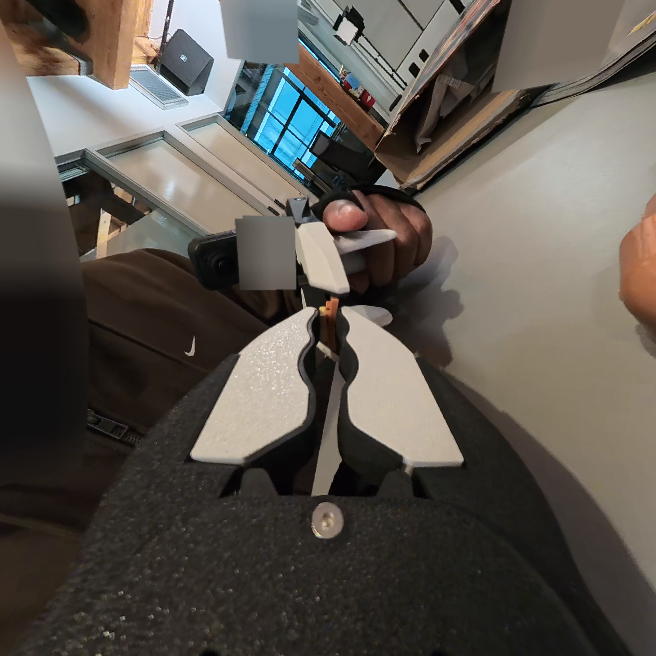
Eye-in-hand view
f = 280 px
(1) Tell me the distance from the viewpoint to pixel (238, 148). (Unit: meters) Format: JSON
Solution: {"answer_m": 3.66}
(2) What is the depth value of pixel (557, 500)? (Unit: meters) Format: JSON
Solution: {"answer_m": 0.10}
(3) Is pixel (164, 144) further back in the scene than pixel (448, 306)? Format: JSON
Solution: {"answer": true}
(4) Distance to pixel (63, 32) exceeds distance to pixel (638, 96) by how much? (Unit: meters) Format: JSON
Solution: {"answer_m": 2.23}
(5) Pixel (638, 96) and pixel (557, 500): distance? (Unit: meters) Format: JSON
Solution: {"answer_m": 0.24}
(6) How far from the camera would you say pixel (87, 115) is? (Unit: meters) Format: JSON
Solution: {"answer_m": 2.33}
